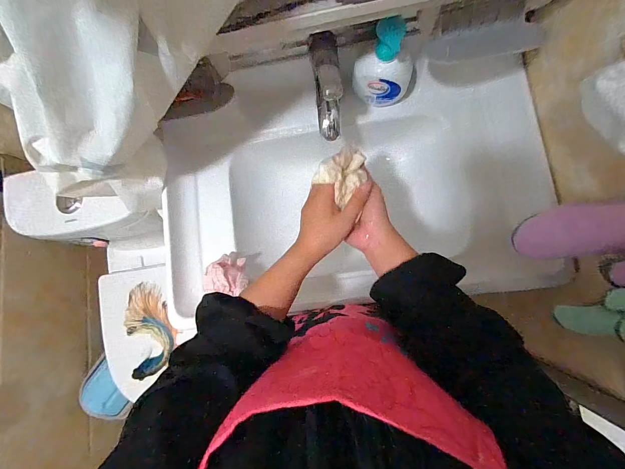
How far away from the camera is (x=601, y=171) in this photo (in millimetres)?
419

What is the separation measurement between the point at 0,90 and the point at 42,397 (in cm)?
108.5

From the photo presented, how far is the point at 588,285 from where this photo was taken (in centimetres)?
36.1

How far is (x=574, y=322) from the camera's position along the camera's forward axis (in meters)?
0.380

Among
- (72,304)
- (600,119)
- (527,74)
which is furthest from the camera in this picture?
(72,304)

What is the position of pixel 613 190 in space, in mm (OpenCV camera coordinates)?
(411, -60, 403)

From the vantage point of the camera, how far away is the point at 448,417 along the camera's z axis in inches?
8.33

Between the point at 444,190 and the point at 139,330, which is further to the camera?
the point at 139,330

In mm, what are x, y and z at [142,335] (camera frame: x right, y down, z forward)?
(-539, 321, 937)

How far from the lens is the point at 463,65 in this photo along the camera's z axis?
21.29 inches

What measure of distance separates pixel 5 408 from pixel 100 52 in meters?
1.142

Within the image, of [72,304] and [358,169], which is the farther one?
[72,304]

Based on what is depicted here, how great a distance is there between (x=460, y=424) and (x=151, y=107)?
43.6 centimetres

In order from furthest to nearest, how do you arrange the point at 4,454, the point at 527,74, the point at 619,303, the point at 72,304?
1. the point at 72,304
2. the point at 4,454
3. the point at 527,74
4. the point at 619,303

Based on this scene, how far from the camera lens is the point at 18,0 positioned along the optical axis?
24.5 centimetres

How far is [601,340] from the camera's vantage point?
34.8 centimetres

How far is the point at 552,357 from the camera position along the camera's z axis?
40.5cm

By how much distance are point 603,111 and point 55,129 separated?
0.578 m

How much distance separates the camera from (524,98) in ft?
1.709

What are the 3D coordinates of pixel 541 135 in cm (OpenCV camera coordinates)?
(39.7, -17.3, 51.3)

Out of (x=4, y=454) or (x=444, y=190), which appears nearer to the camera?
(x=444, y=190)

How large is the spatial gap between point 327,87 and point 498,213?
383 millimetres

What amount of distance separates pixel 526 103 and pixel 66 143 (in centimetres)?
70.4
